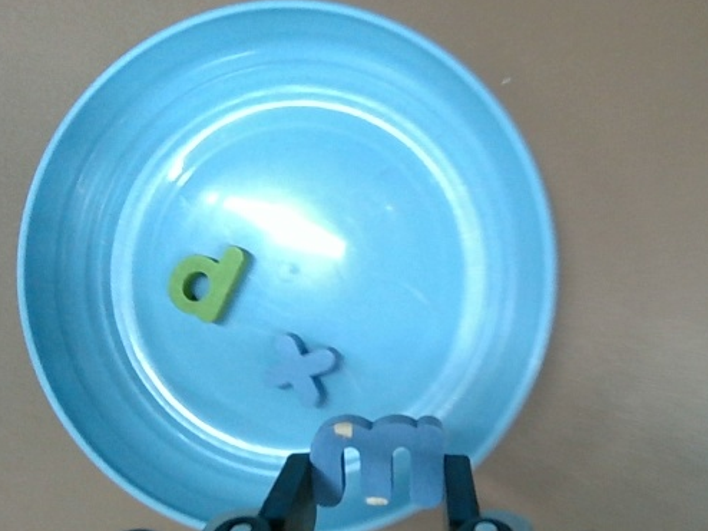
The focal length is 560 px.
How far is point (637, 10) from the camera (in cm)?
22.6
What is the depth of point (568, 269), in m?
0.23
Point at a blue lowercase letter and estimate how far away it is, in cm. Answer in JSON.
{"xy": [376, 459], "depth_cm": 14.6}
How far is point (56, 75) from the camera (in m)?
0.23
